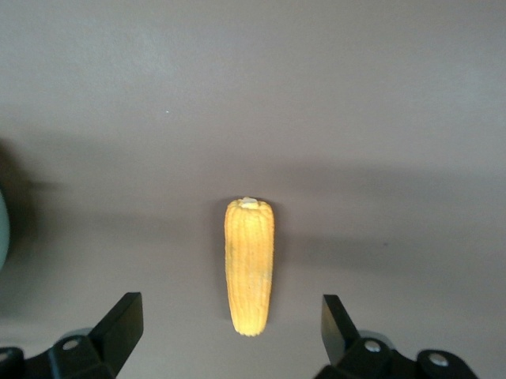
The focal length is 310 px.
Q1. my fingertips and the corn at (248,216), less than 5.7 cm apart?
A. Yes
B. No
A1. B

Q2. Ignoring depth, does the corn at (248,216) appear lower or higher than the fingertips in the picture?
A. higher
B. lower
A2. A

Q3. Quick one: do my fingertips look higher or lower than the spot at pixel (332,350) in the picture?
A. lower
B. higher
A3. B

